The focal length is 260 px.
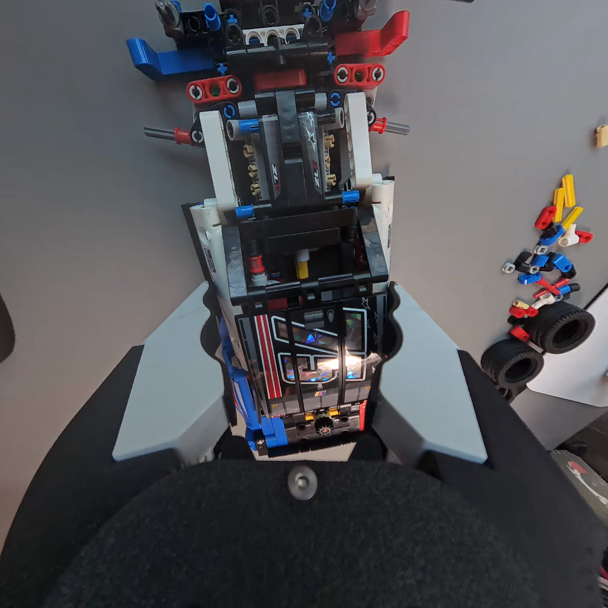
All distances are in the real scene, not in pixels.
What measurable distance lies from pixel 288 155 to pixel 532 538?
0.133 m

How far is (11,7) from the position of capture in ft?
0.358

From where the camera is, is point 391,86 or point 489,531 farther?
point 391,86

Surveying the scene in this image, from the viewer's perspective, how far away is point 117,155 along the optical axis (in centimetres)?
13.8

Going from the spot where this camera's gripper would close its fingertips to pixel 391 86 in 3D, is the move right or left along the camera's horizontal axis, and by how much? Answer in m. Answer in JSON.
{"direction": "right", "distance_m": 0.048}

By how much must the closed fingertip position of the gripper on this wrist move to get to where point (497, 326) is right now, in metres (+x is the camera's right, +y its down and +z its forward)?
(0.174, 0.034, 0.076)

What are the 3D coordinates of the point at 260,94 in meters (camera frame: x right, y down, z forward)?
(-0.018, -0.084, 0.103)

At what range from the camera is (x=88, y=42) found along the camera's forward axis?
0.384 feet

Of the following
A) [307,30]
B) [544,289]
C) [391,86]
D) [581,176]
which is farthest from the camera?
[544,289]

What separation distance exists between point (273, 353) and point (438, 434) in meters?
0.079

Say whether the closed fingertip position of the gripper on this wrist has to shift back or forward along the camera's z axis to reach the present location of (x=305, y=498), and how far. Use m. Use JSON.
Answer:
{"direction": "back", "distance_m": 0.104}

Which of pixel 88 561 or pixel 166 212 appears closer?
pixel 88 561

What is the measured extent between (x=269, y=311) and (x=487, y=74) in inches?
6.97

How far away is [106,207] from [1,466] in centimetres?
27.3

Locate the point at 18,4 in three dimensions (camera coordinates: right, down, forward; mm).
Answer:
(-122, -128, 109)

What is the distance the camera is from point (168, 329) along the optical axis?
9.4 cm

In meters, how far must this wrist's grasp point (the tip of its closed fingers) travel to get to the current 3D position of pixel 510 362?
0.201

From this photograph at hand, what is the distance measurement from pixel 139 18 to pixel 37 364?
0.741 ft

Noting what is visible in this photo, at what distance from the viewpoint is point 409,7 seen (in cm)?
12.5

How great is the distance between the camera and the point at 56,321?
17.6 cm

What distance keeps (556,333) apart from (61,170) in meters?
0.381

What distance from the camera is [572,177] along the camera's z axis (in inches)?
6.71

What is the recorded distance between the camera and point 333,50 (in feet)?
0.369

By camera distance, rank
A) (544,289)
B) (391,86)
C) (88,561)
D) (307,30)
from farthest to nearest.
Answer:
(544,289) → (391,86) → (307,30) → (88,561)

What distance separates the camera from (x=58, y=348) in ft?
0.610

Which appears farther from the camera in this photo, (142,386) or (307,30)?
(307,30)

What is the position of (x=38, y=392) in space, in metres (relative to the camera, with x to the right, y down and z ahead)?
(-0.209, 0.069, 0.201)
